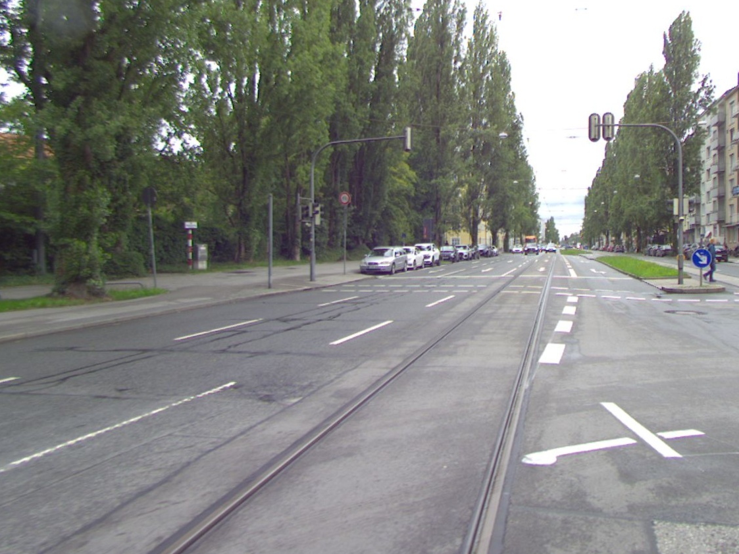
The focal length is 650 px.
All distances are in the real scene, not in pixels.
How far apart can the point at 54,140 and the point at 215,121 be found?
2052 centimetres

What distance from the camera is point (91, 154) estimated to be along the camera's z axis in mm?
17310

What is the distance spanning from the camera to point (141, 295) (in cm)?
1891

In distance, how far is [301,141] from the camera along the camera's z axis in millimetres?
42140

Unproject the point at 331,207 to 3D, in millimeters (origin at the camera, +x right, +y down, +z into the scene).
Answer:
(-2792, -5080, 49533)

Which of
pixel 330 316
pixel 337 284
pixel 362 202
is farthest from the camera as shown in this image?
pixel 362 202

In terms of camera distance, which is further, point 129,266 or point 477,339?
point 129,266

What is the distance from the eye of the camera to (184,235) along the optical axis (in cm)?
3467

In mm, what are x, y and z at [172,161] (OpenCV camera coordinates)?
(-9283, -5308, 31717)

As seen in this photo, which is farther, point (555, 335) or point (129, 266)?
point (129, 266)

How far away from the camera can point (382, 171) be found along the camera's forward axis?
56.0m

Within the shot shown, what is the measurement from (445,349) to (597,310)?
6.44m

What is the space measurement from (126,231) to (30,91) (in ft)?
47.8

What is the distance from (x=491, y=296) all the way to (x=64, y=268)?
36.2 feet

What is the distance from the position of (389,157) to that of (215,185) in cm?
2800

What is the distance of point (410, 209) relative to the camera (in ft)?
246

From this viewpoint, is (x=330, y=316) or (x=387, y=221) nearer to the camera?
(x=330, y=316)

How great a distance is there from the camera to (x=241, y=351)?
9455 millimetres

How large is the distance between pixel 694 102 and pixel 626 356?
73519 mm

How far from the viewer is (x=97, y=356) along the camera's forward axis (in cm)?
938

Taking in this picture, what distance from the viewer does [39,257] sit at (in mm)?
24635

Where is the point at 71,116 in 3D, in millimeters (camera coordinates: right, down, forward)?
(-6690, -3515, 15215)

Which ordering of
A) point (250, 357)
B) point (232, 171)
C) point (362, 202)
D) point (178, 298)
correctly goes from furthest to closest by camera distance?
point (362, 202) → point (232, 171) → point (178, 298) → point (250, 357)
